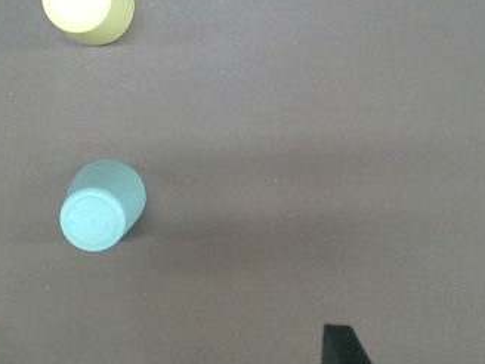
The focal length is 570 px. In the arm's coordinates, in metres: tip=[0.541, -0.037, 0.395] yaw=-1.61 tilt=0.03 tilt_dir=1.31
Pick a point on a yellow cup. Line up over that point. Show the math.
Yellow cup: at (87, 0)
Spot straight below the gripper: (192, 145)
Gap right in the image ~ -0.080 m
Gap up in the image ~ 0.130 m
Image right, in the arm's axes = (cos(yaw), sin(yaw)) = (cos(-1.61), sin(-1.61)) = (-0.039, -0.999)
Image up, in the arm's axes = (-sin(yaw), cos(yaw)) = (0.999, -0.039)
Move = gap right * image right + gap up * image up = -0.080 * (-0.039, -0.999) + 0.130 * (0.999, -0.039) = (0.133, 0.075) m
New position = tip + move = (0.541, -0.037) + (0.133, 0.075) = (0.674, 0.038) m
Length of the move = sqrt(0.133**2 + 0.075**2) = 0.153 m
Already lined up (within 0.02 m)? 0.153 >= 0.02, so no
